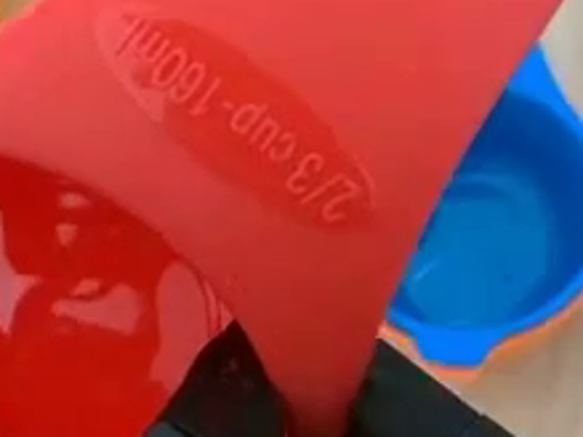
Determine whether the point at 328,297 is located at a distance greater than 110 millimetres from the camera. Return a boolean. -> False
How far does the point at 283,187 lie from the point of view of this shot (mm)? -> Around 76 millimetres.
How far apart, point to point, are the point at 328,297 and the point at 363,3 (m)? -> Around 0.026 metres.
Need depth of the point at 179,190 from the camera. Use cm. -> Around 7.5 centimetres.
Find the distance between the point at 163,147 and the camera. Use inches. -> Around 2.9 inches.
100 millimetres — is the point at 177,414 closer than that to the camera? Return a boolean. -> True
